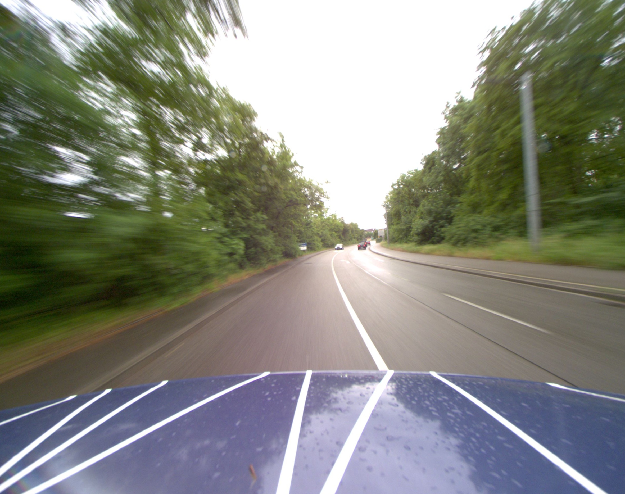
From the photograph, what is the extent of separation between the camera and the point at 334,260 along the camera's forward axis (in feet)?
93.7

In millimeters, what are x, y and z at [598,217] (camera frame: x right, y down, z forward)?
(16852, -1709, 14416)

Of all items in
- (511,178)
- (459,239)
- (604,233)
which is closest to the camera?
(604,233)

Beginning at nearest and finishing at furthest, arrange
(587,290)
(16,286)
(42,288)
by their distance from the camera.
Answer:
(16,286) < (42,288) < (587,290)

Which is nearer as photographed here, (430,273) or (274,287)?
(274,287)

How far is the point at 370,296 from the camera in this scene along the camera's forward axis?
8.27 m

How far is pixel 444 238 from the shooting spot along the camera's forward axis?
25.0m

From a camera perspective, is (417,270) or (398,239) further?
(398,239)

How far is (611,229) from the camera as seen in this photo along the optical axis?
11336 mm

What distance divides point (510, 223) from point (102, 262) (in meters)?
22.0

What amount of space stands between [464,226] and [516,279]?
13179 mm

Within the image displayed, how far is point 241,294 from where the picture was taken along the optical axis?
27.5 feet

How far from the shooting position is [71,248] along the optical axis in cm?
408

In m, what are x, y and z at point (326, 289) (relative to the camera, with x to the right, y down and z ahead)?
(0.58, 1.78, 9.98)

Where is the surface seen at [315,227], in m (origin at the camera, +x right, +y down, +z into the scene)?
(0.68, -4.28, 54.23)

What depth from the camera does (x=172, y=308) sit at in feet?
21.1

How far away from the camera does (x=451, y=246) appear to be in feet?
66.4

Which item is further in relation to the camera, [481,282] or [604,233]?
[604,233]

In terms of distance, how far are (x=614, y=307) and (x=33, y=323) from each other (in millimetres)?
11438

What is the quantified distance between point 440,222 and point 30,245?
94.9 feet

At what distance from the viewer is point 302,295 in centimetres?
839

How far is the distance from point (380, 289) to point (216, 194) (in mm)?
10994

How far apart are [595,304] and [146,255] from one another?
1169cm
